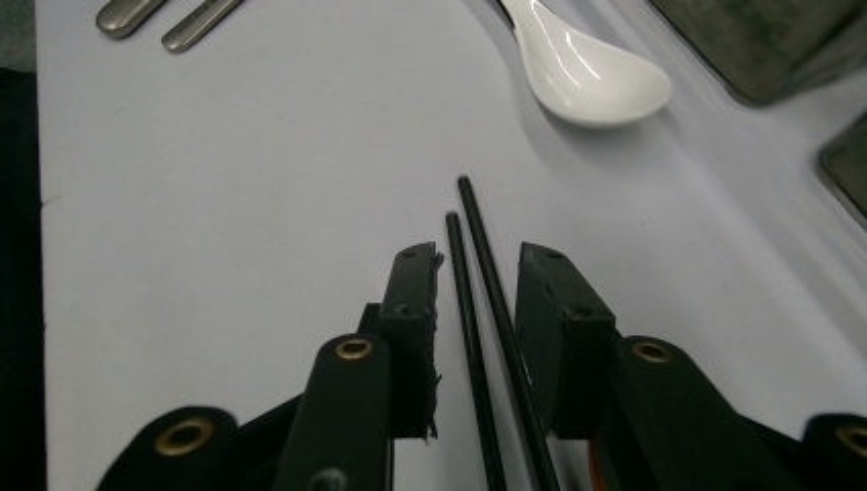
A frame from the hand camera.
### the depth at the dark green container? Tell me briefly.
Depth: 15.2 centimeters.

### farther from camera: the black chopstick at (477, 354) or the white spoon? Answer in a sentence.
The white spoon is the farther one.

